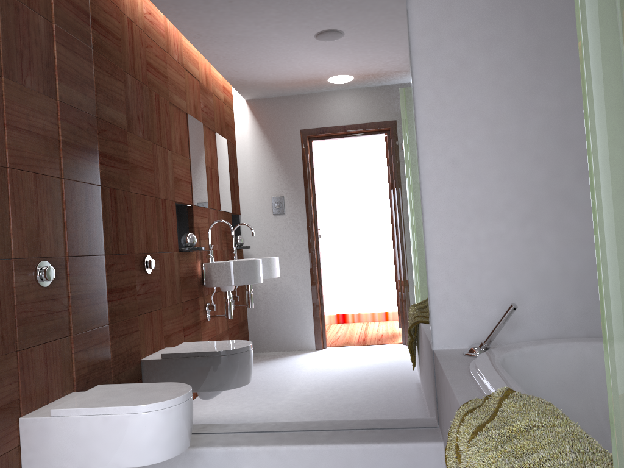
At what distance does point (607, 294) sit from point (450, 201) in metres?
1.81

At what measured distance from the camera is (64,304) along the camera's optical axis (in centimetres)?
215

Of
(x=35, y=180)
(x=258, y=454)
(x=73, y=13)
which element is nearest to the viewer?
(x=35, y=180)

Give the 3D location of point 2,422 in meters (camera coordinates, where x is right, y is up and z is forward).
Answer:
(-1.01, -0.62, 1.77)

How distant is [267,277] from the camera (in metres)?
2.37

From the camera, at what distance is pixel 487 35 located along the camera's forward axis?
2.29 meters

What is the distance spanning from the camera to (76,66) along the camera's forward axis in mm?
2347

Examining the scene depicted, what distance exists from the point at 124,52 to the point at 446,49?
57.0 inches

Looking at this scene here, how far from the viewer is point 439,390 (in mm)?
2163

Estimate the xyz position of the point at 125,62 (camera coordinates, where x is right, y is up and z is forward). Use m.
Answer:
(-0.85, 0.79, 2.48)

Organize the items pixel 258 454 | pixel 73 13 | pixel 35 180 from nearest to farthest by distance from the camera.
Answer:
pixel 35 180 → pixel 258 454 → pixel 73 13

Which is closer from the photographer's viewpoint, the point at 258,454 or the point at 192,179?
the point at 258,454

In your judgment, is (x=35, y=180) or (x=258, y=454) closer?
(x=35, y=180)

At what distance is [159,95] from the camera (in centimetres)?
245

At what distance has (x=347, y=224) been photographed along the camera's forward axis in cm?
233

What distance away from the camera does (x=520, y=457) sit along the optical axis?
3.40 feet

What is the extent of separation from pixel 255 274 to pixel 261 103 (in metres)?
0.76

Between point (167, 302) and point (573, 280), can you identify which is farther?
point (167, 302)

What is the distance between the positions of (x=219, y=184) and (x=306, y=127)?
1.52 feet

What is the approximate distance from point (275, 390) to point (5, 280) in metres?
1.15

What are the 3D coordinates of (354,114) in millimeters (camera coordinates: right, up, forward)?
(186, 515, 2335)

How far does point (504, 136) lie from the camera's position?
227 cm

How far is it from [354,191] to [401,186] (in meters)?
0.20
